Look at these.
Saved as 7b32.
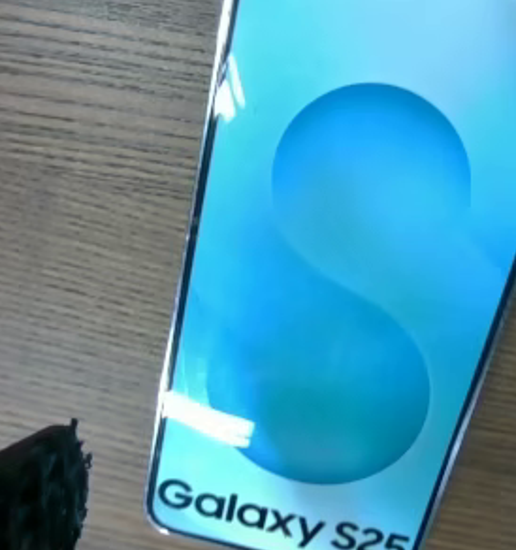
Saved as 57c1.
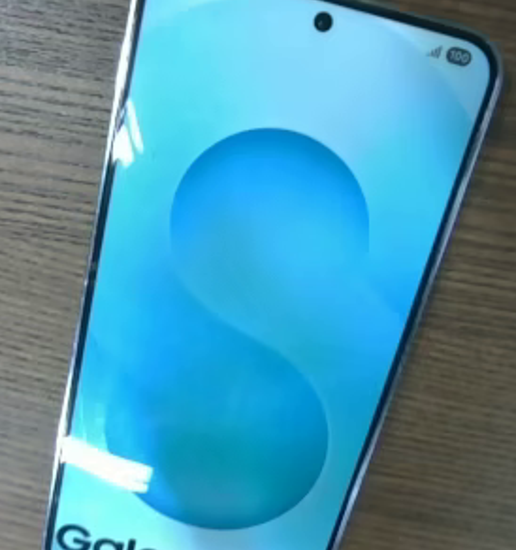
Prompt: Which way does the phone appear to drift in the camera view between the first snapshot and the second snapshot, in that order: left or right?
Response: Left

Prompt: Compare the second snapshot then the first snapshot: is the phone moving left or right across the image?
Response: Right

